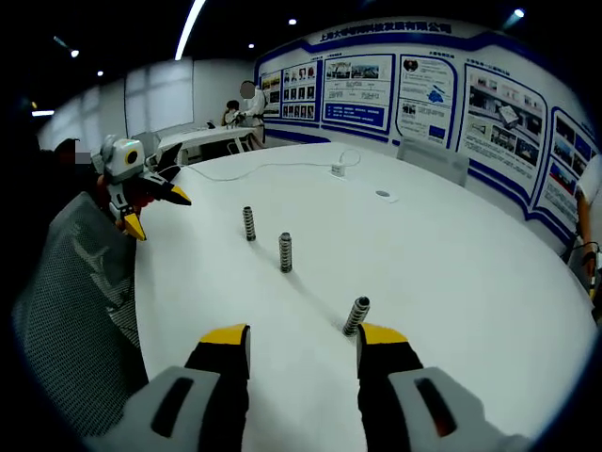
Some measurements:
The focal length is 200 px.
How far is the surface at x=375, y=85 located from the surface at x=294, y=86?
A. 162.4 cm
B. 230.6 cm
A
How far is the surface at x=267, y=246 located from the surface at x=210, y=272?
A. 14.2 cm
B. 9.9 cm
B
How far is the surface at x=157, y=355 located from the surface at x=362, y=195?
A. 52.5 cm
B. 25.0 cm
A
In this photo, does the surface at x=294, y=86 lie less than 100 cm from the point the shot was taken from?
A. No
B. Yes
A
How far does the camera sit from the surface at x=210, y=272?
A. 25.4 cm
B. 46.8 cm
A
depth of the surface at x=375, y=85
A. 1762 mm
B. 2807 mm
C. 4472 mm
A
